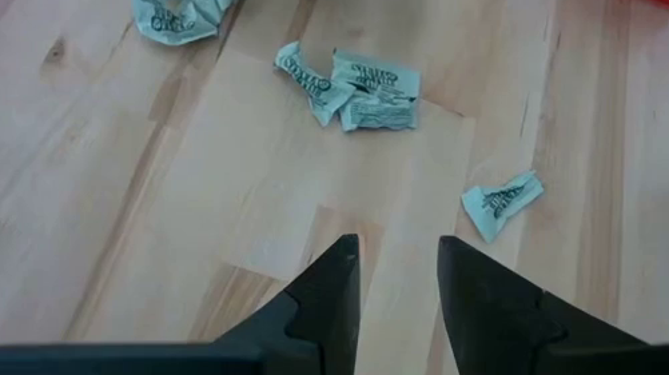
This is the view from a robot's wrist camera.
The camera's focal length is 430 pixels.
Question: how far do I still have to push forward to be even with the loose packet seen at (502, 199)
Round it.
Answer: 7 in

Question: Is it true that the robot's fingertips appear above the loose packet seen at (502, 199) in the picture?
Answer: No

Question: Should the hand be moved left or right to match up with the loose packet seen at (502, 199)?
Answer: Right

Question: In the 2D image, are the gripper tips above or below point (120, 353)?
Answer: Above

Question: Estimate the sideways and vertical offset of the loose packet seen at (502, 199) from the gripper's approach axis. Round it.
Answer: 3 in right; 2 in down

